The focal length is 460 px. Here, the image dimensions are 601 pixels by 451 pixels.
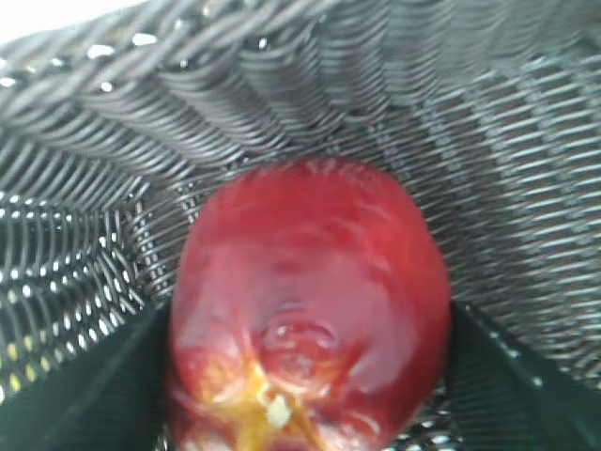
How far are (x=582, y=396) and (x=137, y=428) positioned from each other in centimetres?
8.2

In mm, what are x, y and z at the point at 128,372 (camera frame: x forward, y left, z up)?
(89, 33, -31)

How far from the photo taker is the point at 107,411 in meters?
0.080

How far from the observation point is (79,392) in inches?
3.04

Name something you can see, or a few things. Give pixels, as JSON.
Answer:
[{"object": "apple", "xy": [310, 292]}]

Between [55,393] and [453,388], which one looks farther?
[453,388]

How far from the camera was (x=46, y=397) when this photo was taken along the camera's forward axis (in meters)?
0.075

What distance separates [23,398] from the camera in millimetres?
75

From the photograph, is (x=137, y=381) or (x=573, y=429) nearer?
(x=573, y=429)

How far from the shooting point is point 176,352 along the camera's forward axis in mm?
96

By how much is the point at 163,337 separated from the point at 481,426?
71 mm

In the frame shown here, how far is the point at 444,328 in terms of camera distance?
0.106m

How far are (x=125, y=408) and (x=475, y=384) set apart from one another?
2.80 inches

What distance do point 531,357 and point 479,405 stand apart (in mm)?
17

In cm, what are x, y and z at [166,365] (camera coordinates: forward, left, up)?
(10.5, 3.0, -3.5)

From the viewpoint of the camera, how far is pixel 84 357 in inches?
3.50

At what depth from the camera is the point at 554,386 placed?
0.260ft
